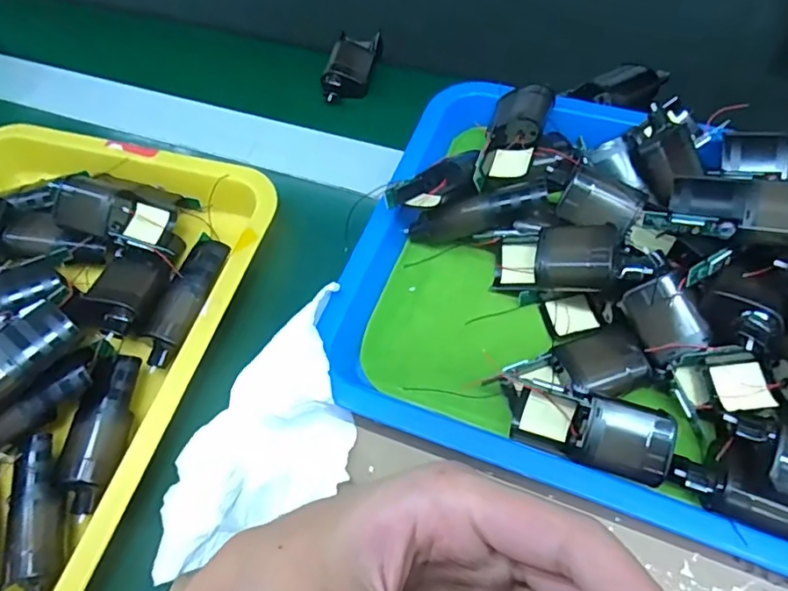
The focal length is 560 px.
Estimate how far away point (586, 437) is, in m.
0.27
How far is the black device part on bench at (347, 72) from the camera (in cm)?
48.6
